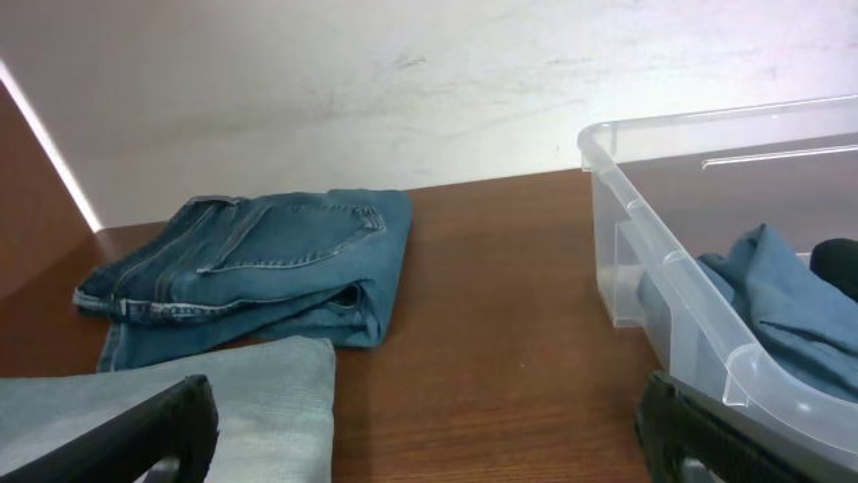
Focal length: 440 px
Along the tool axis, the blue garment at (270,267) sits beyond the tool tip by 25.5 centimetres.
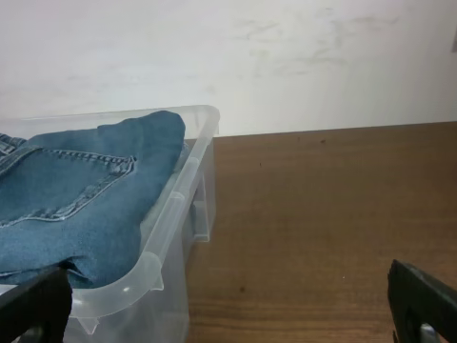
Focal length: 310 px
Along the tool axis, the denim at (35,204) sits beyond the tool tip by 15.6 centimetres.
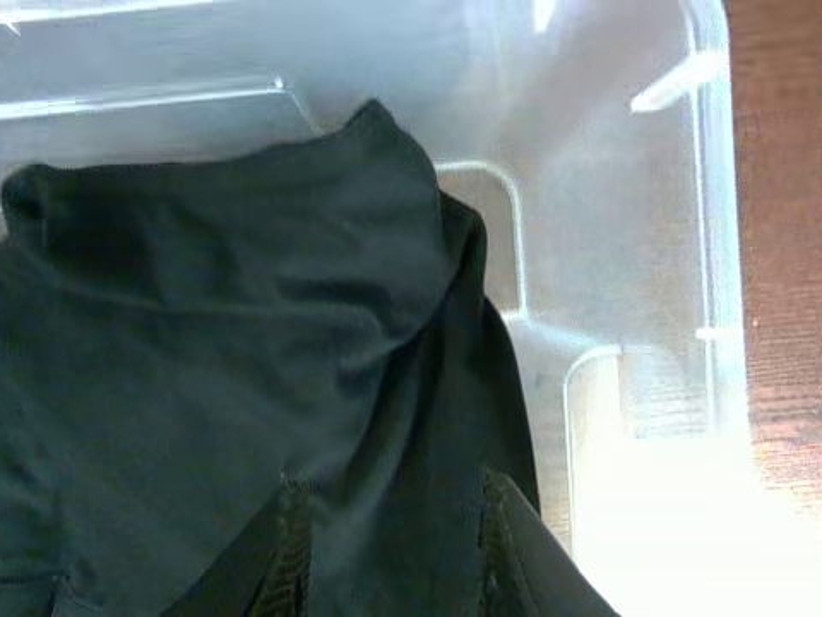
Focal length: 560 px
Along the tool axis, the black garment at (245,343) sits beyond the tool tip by 10.2 centimetres.
